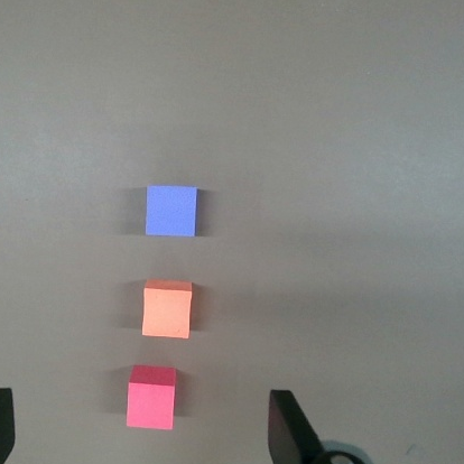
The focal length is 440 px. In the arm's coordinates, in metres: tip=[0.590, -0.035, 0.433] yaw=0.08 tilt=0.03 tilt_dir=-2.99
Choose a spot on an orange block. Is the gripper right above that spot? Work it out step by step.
Orange block: at (167, 309)
Going straight down, the gripper lands at: (170, 267)
Error right in the picture ≈ -0.004 m
Error up in the picture ≈ -0.046 m
Picture right, in the arm's axes = (cos(yaw), sin(yaw)) = (cos(0.08), sin(0.08)) = (0.997, 0.080)
Picture up, in the arm's axes = (-sin(yaw), cos(yaw)) = (-0.080, 0.997)
Move = error right × picture right + error up × picture up = -0.004 × (0.997, 0.080) + (-0.046) × (-0.080, 0.997) = (0.000, -0.046) m
Target = tip + move = (0.590, -0.035) + (0.000, -0.046) = (0.590, -0.081) m
Length of the move = √(0.000² + (-0.046)²) = 0.046 m
Lined up (within 0.02 m)? 0.046 ≥ 0.02, so no
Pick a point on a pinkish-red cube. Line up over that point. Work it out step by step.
Pinkish-red cube: at (150, 397)
Going straight down, the gripper lands at: (170, 267)
Error right in the picture ≈ -0.028 m
Error up in the picture ≈ -0.165 m
Picture right, in the arm's axes = (cos(yaw), sin(yaw)) = (cos(0.08), sin(0.08)) = (0.997, 0.080)
Picture up, in the arm's axes = (-sin(yaw), cos(yaw)) = (-0.080, 0.997)
Move = error right × picture right + error up × picture up = -0.028 × (0.997, 0.080) + (-0.165) × (-0.080, 0.997) = (-0.015, -0.167) m
Target = tip + move = (0.590, -0.035) + (-0.015, -0.167) = (0.575, -0.202) m
Length of the move = √((-0.015)² + (-0.167)²) = 0.168 m
Lined up to begin with (within 0.02 m)? 0.168 ≥ 0.02, so no
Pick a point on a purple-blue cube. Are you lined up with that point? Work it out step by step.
Purple-blue cube: at (172, 210)
Going straight down, the gripper lands at: (170, 267)
Error right in the picture ≈ 0.004 m
Error up in the picture ≈ 0.079 m
Picture right, in the arm's axes = (cos(yaw), sin(yaw)) = (cos(0.08), sin(0.08)) = (0.997, 0.080)
Picture up, in the arm's axes = (-sin(yaw), cos(yaw)) = (-0.080, 0.997)
Move = error right × picture right + error up × picture up = 0.004 × (0.997, 0.080) + 0.079 × (-0.080, 0.997) = (-0.002, 0.079) m
Target = tip + move = (0.590, -0.035) + (-0.002, 0.079) = (0.588, 0.044) m
Length of the move = √((-0.002)² + 0.079²) = 0.079 m
Lined up (within 0.02 m)? 0.079 ≥ 0.02, so no
